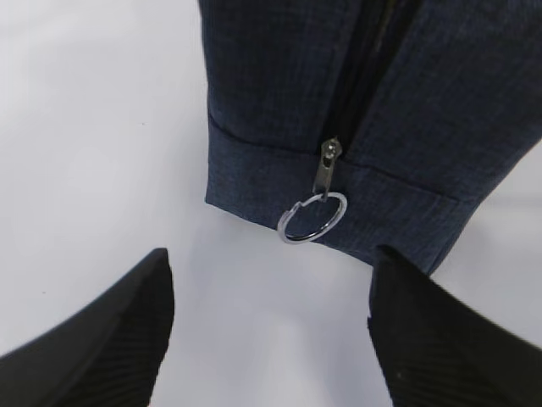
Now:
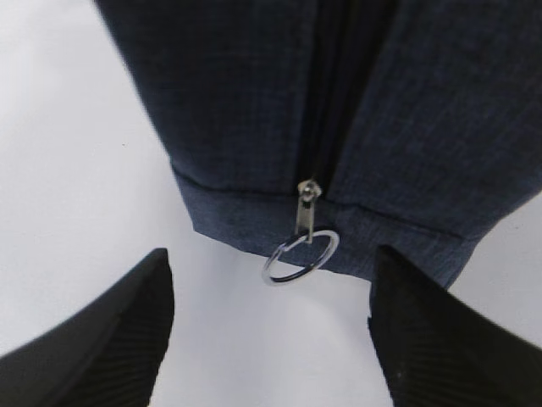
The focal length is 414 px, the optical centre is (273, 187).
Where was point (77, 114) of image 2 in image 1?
[97, 93]
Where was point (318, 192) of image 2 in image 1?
[339, 152]
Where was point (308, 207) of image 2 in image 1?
[328, 165]
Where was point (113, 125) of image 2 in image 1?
[131, 106]
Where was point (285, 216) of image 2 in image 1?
[304, 177]
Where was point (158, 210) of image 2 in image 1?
[170, 185]
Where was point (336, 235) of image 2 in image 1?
[346, 200]
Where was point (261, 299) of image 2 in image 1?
[263, 271]
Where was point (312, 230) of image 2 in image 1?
[328, 189]
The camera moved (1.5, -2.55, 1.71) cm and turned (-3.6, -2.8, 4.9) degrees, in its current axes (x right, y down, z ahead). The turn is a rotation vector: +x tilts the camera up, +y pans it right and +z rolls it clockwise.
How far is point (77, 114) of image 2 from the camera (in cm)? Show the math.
Same point in image 1: (97, 93)
Lens distortion: small
With the camera's turn undone = (97, 93) rotated by (3.6, 2.8, -4.9) degrees = (110, 82)
Parallax in x = 110 - 77 = 33 px
Pixels from centre = 110 - 273 = -163 px
Depth = (focal length * move right - pixels from centre * move ahead) / parallax = (414 * 1.5 - (-163) * 1.71) / 33 = (621 - (-278.73)) / 33 = 899.73 / 33 = 27.3 cm
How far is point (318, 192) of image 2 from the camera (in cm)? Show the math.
Same point in image 1: (339, 152)
Lens distortion: small
With the camera's turn undone = (339, 152) rotated by (3.6, 2.8, -4.9) degrees = (356, 119)
Parallax in y = 119 - 192 = -73 px
Pixels from centre = 119 - 187 = -68 px
Depth = (focal length * move down - pixels from centre * move ahead) / parallax = (414 * (-2.55) - (-68) * 1.71) / (-73) = (-1055.7 - (-116.28)) / (-73) = -939.42 / (-73) = 12.9 cm
